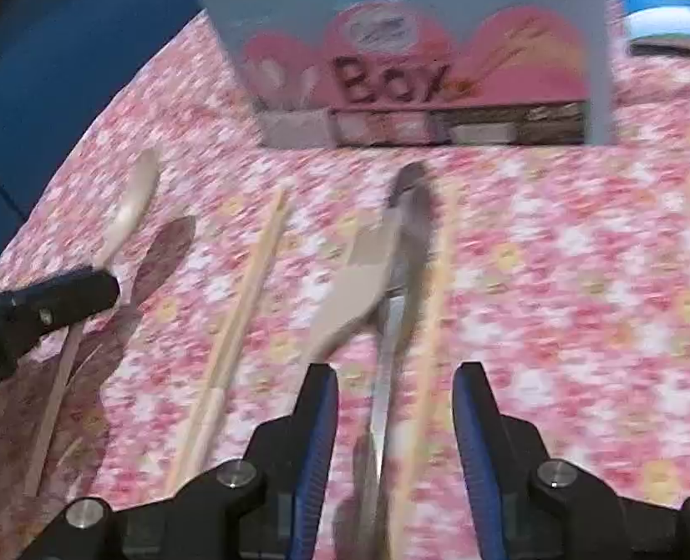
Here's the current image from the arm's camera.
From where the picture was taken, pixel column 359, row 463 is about 6 inches away.
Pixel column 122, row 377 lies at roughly 8 inches from the camera.
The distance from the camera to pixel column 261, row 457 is 3 inches.
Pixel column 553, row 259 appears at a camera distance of 7 inches.
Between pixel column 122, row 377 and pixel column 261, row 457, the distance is 6 inches.
